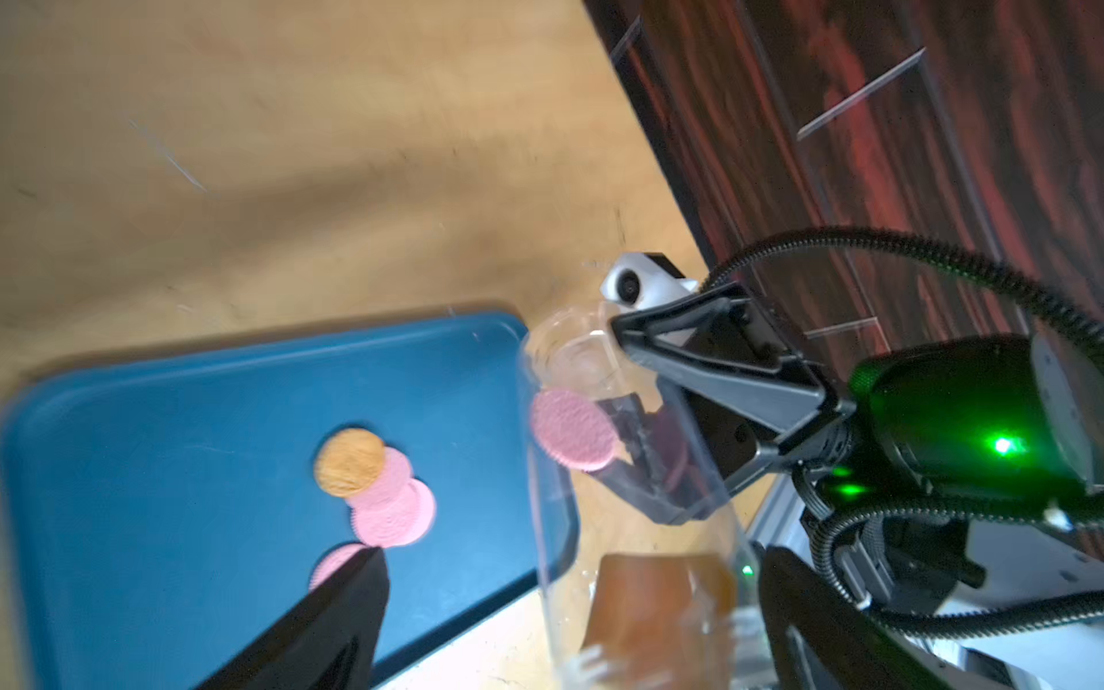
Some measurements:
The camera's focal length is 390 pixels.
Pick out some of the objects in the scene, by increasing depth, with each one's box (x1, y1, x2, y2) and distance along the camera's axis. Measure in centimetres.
1. blue tray: [0, 313, 536, 690]; 22.0 cm
2. orange round disc: [315, 428, 385, 498]; 26.7 cm
3. pink round disc: [351, 481, 420, 548]; 27.0 cm
4. pink round disc: [346, 447, 412, 509]; 28.0 cm
5. pink round disc: [394, 480, 437, 546]; 28.8 cm

